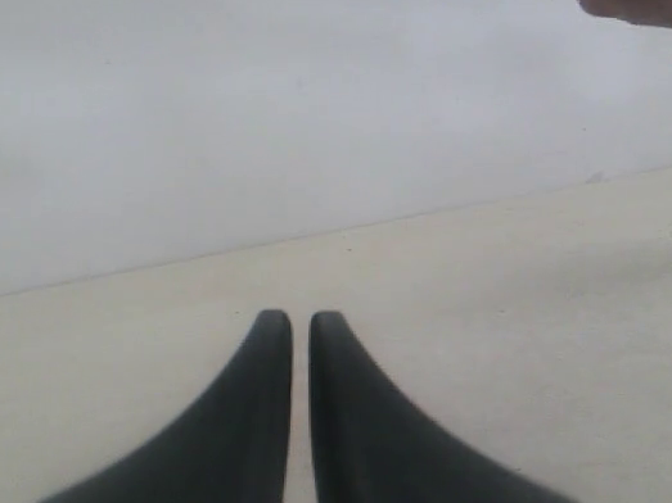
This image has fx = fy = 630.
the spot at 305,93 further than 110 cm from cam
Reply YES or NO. NO
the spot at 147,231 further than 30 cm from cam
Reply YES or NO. YES
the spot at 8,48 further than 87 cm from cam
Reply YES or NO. NO
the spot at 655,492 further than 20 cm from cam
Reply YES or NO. YES
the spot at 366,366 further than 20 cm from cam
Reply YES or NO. NO
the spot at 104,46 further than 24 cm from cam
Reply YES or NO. YES
